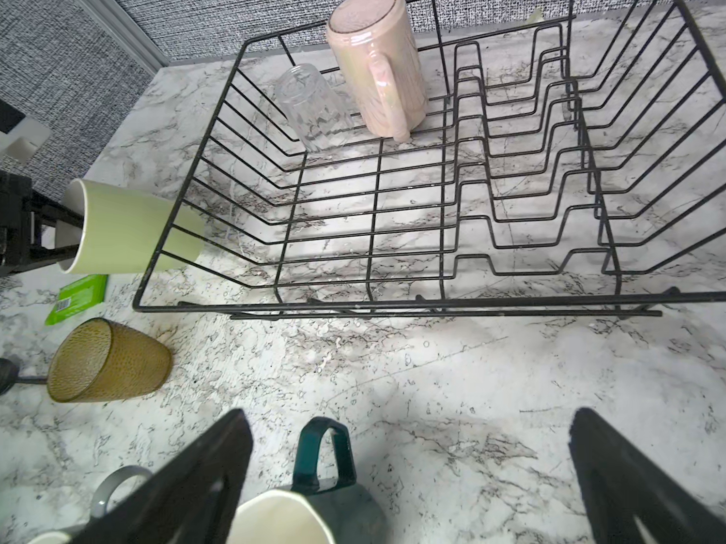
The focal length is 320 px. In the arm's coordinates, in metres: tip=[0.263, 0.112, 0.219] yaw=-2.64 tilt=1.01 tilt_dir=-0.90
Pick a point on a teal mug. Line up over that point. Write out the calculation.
Teal mug: at (316, 512)
Where the gripper would land: (469, 436)
Error right in the picture ≈ -0.074 m
Error up in the picture ≈ -0.033 m
Picture right, in the arm's axes = (cos(yaw), sin(yaw)) = (cos(-2.64), sin(-2.64)) = (-0.877, -0.481)
Picture up, in the arm's axes = (-sin(yaw), cos(yaw)) = (0.481, -0.877)
Move = error right * picture right + error up * picture up = -0.074 * (-0.877, -0.481) + (-0.033) * (0.481, -0.877) = (0.049, 0.065) m
Goal = tip + move = (0.263, 0.112) + (0.049, 0.065) = (0.312, 0.177) m
Length of the move = sqrt(0.049^2 + 0.065^2) = 0.081 m
Already lined up (within 0.02 m)? 0.081 >= 0.02, so no
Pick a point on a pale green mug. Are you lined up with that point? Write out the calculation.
Pale green mug: at (126, 216)
Where the gripper would land: (469, 436)
Error right in the picture ≈ -0.294 m
Error up in the picture ≈ 0.173 m
Picture right, in the arm's axes = (cos(yaw), sin(yaw)) = (cos(-2.64), sin(-2.64)) = (-0.877, -0.481)
Picture up, in the arm's axes = (-sin(yaw), cos(yaw)) = (0.481, -0.877)
Move = error right * picture right + error up * picture up = -0.294 * (-0.877, -0.481) + 0.173 * (0.481, -0.877) = (0.341, -0.010) m
Goal = tip + move = (0.263, 0.112) + (0.341, -0.010) = (0.604, 0.102) m
Length of the move = sqrt(0.341^2 + (-0.010)^2) = 0.341 m
Lined up (within 0.02 m)? 0.341 >= 0.02, so no
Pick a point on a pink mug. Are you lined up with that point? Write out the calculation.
Pink mug: at (368, 30)
Where the gripper would land: (469, 436)
Error right in the picture ≈ -0.048 m
Error up in the picture ≈ 0.307 m
Picture right, in the arm's axes = (cos(yaw), sin(yaw)) = (cos(-2.64), sin(-2.64)) = (-0.877, -0.481)
Picture up, in the arm's axes = (-sin(yaw), cos(yaw)) = (0.481, -0.877)
Move = error right * picture right + error up * picture up = -0.048 * (-0.877, -0.481) + 0.307 * (0.481, -0.877) = (0.190, -0.246) m
Goal = tip + move = (0.263, 0.112) + (0.190, -0.246) = (0.453, -0.134) m
Length of the move = sqrt(0.190^2 + (-0.246)^2) = 0.311 m
Lined up (within 0.02 m)? 0.311 >= 0.02, so no
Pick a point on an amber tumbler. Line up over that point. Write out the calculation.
Amber tumbler: at (109, 363)
Where the gripper would land: (469, 436)
Error right in the picture ≈ -0.321 m
Error up in the picture ≈ 0.059 m
Picture right, in the arm's axes = (cos(yaw), sin(yaw)) = (cos(-2.64), sin(-2.64)) = (-0.877, -0.481)
Picture up, in the arm's axes = (-sin(yaw), cos(yaw)) = (0.481, -0.877)
Move = error right * picture right + error up * picture up = -0.321 * (-0.877, -0.481) + 0.059 * (0.481, -0.877) = (0.310, 0.103) m
Goal = tip + move = (0.263, 0.112) + (0.310, 0.103) = (0.573, 0.215) m
Length of the move = sqrt(0.310^2 + 0.103^2) = 0.327 m
Already lined up (within 0.02 m)? 0.327 >= 0.02, so no
